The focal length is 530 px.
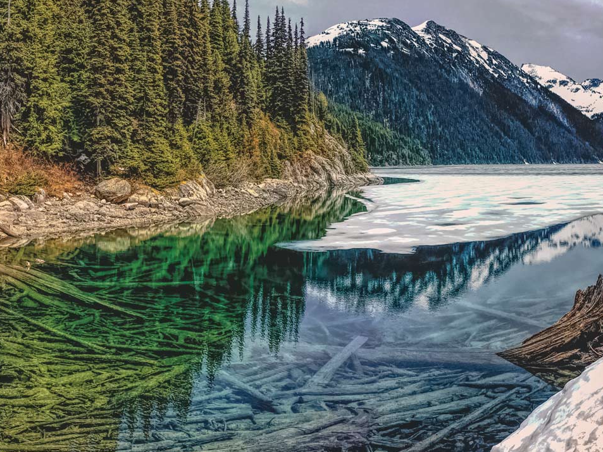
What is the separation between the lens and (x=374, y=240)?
2640 centimetres

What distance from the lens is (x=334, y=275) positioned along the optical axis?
765 inches

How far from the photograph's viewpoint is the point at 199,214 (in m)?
39.6

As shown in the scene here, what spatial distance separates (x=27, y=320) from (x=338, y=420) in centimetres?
915

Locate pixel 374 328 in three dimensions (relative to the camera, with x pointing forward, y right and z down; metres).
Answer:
(13.17, 1.84, 2.60)

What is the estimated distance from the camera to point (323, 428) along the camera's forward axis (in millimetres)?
7948

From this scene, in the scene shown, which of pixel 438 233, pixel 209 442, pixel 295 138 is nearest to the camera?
pixel 209 442

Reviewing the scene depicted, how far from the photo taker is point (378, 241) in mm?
26153

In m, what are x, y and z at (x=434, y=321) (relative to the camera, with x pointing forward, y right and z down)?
(13.76, 3.50, 2.51)

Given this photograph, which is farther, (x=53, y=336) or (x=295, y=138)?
(x=295, y=138)

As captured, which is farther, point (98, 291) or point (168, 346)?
point (98, 291)

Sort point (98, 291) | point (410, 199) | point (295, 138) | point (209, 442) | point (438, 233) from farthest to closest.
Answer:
point (295, 138) → point (410, 199) → point (438, 233) → point (98, 291) → point (209, 442)

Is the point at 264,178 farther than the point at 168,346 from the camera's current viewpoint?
Yes

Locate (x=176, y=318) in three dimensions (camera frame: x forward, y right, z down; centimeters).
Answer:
(1402, -334, 249)

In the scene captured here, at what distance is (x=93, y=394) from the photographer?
360 inches

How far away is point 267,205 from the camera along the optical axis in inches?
1929

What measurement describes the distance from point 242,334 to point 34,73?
2840 cm

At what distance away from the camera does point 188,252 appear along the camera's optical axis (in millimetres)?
24812

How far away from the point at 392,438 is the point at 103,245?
70.1 feet

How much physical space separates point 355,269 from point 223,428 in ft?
42.0

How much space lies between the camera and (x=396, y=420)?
8173mm

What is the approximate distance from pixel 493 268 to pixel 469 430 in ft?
43.7

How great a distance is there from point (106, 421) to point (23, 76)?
32.5 metres
